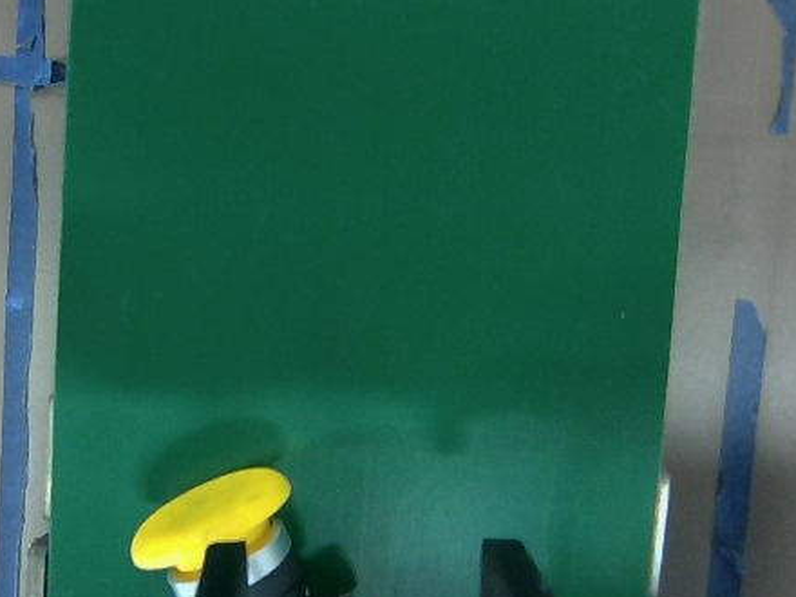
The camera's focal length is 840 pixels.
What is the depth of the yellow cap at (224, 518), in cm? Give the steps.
Physical span ≈ 4.0 cm
Edge pixels: (130, 552), (288, 495)
Span in the image = √((288 − 130)² + (552 − 495)²) = 168 px
Depth = focal length × physical span / span in the image = 840 × 4.0 / 168 = 20.0 cm
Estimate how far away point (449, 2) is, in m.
0.202
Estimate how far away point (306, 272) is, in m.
0.206
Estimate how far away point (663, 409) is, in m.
0.195
